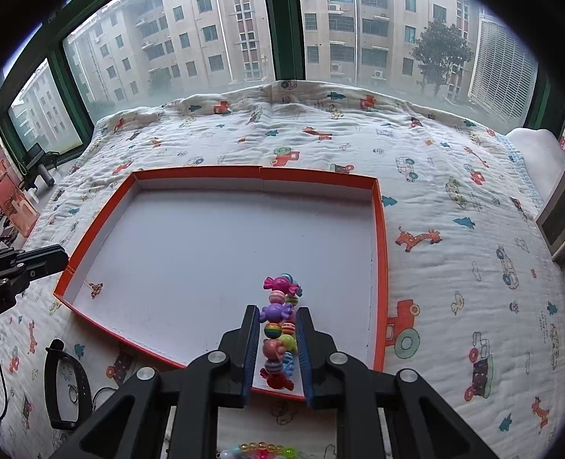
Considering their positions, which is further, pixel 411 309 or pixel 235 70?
pixel 235 70

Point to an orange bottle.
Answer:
[7,192]

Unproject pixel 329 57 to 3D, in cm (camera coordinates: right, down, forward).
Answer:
(9.0, -32.8, 35.1)

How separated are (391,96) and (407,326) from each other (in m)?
0.440

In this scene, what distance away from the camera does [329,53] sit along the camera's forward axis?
13.56 inches

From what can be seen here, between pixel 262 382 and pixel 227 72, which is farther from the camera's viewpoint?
pixel 227 72

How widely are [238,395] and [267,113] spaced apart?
15.31 inches

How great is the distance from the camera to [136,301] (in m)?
0.173

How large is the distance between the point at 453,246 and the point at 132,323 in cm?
30.6

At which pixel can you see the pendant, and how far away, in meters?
[95, 289], 0.183 meters

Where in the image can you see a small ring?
[73, 394]

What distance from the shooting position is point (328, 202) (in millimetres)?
230

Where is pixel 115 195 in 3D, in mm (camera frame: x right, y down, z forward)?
(-210, -48, 238)

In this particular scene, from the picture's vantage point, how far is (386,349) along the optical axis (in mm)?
137

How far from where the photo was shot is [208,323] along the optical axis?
6.27 inches

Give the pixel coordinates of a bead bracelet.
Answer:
(280,329)

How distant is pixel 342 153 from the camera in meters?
0.288

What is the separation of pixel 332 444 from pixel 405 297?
121mm

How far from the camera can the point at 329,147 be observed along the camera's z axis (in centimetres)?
29.6

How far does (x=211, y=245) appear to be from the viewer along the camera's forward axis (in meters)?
0.207

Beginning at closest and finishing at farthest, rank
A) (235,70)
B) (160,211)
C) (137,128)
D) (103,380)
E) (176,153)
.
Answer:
(103,380) → (160,211) → (176,153) → (235,70) → (137,128)

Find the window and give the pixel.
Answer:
(286, 32)
